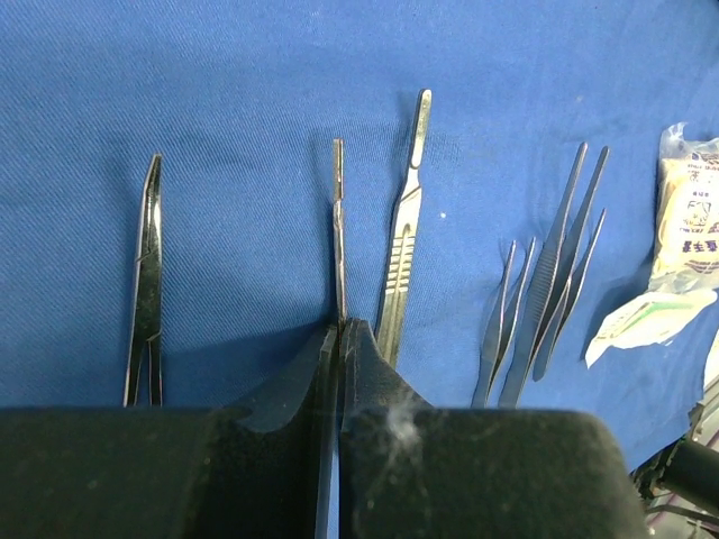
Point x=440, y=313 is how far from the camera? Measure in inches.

7.0 inches

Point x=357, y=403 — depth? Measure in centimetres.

7.8 centimetres

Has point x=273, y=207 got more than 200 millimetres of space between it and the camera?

nope

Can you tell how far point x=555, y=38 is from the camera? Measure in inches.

7.0 inches

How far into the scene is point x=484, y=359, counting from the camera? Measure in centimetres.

20.5 centimetres

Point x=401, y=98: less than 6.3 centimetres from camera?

nope

